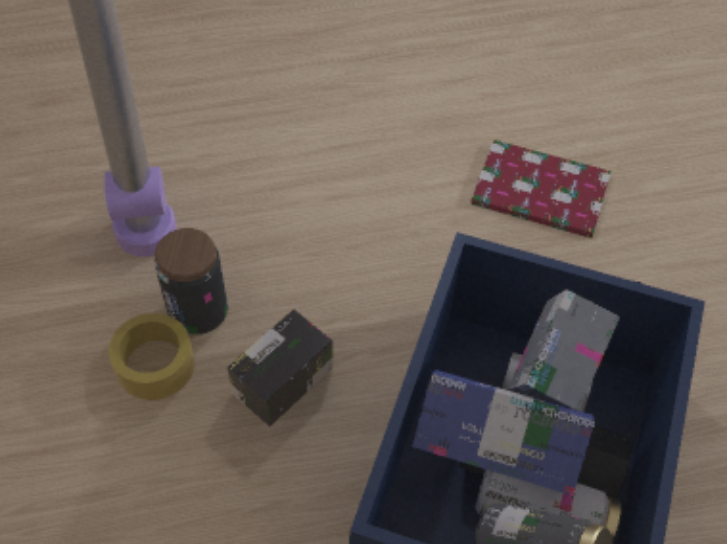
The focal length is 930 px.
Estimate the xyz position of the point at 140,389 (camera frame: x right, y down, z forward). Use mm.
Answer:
(-282, 149, 1169)

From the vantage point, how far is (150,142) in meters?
1.443

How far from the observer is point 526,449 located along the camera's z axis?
1.000 meters

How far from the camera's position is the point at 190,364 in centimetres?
119.9

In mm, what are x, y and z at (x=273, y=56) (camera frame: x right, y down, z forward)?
(-150, -357, 1558)

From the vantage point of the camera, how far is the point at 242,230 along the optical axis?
1351 millimetres

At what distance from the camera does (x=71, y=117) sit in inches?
57.82

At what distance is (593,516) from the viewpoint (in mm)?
1010

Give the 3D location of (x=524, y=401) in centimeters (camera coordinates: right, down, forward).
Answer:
(17.3, 13.9, 100.1)

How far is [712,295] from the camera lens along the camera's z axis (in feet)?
4.296

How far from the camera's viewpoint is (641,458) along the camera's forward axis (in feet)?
3.651

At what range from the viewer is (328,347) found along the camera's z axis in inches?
46.08

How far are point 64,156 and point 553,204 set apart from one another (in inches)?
29.16
